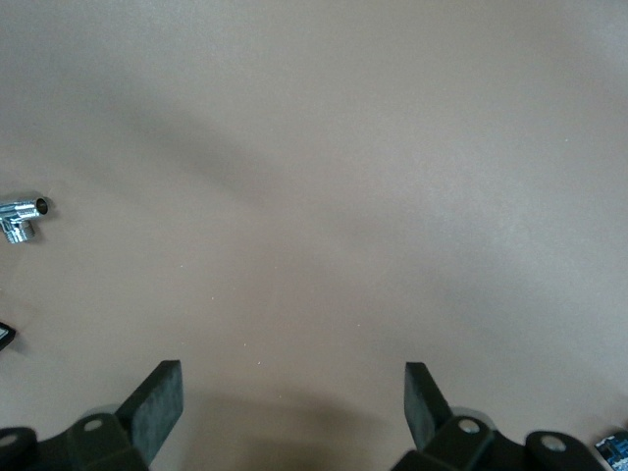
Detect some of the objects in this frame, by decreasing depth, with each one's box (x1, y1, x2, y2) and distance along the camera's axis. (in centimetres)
1. black plastic part: [0, 323, 17, 350]; 36.7 cm
2. chrome metal pipe fitting: [0, 197, 49, 243]; 32.1 cm

